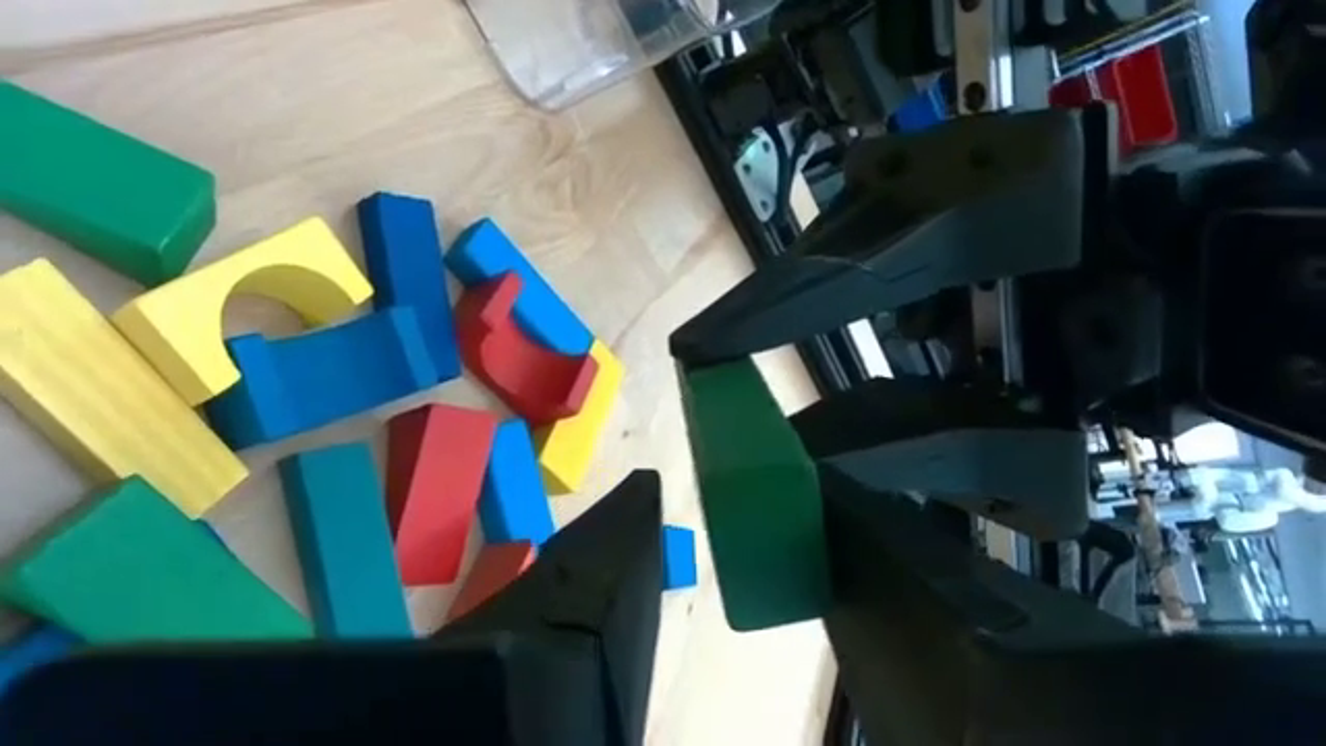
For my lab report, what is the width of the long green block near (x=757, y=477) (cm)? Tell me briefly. Just about 1.5 cm.
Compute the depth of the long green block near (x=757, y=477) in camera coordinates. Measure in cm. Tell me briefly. The long green block near (x=757, y=477) sits about 8.7 cm away.
